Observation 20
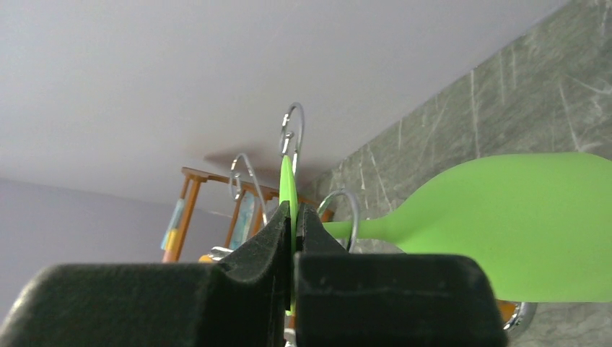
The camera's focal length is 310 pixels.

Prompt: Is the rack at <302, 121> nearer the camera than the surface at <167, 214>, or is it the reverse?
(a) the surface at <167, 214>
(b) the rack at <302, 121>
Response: (b)

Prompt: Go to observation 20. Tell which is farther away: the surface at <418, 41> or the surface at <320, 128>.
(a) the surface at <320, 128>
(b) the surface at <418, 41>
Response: (a)

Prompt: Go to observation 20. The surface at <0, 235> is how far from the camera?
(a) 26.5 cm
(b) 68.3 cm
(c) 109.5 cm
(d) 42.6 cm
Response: (b)

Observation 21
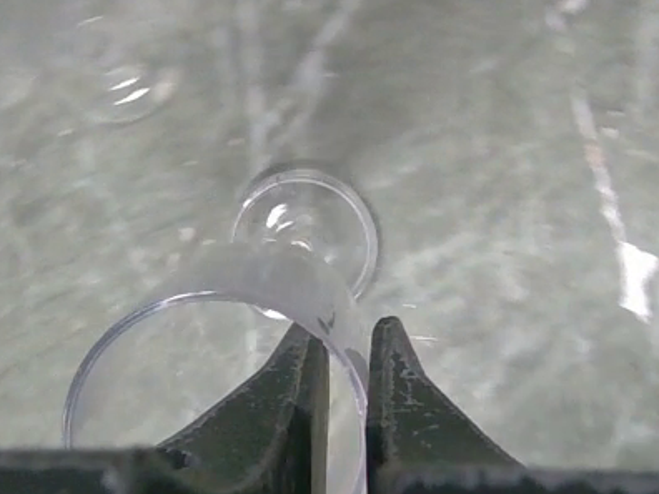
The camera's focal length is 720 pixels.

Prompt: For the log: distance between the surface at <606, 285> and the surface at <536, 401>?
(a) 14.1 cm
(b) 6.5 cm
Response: (b)

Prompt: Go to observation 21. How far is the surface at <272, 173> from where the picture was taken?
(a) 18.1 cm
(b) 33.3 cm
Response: (b)

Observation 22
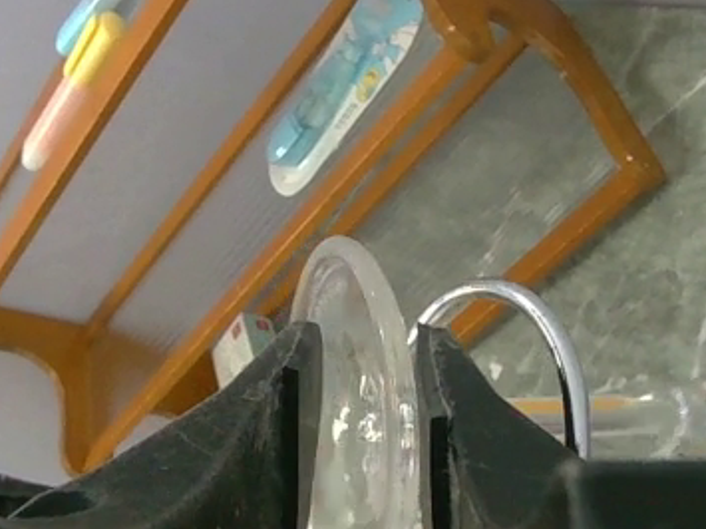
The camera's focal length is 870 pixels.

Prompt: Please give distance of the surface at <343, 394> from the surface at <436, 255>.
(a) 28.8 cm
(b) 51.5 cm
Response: (b)

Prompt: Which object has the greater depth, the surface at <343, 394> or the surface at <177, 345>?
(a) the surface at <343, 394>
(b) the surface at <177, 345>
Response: (b)

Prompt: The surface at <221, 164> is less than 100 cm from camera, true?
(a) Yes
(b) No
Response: (a)

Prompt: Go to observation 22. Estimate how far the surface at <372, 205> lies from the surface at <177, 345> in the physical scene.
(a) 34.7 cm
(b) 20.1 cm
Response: (b)

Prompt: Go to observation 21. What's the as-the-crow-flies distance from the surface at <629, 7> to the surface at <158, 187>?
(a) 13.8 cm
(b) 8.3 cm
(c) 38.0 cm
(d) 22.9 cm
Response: (d)

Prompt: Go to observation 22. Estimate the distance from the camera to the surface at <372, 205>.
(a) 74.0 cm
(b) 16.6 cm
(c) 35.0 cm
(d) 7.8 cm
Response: (a)

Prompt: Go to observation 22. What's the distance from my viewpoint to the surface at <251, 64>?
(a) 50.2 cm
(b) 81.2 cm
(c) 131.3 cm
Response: (b)

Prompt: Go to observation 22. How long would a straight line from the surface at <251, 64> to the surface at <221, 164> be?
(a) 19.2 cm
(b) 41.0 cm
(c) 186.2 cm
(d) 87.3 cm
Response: (a)

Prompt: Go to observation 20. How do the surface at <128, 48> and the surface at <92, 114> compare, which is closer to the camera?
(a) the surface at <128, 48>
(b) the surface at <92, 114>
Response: (a)

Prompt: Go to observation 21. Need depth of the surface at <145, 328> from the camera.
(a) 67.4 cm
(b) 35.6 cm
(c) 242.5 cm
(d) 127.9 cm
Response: (b)

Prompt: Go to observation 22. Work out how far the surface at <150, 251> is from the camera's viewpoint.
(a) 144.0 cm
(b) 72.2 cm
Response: (b)

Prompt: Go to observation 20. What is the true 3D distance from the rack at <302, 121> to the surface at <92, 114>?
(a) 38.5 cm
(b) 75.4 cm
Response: (a)

